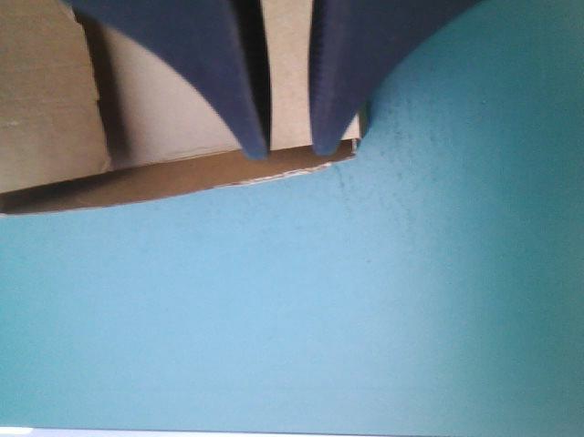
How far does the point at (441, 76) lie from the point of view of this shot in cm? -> 34.8 cm
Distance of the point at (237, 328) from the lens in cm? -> 45.4 cm
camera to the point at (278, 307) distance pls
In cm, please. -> 43.6 cm
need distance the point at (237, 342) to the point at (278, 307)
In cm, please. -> 6.2 cm
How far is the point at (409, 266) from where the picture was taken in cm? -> 39.7 cm
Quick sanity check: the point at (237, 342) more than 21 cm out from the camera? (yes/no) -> yes
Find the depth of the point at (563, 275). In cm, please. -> 37.1 cm
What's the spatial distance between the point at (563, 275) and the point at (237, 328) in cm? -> 29.4 cm
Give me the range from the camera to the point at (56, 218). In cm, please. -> 46.6 cm
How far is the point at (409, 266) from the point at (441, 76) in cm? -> 15.7 cm
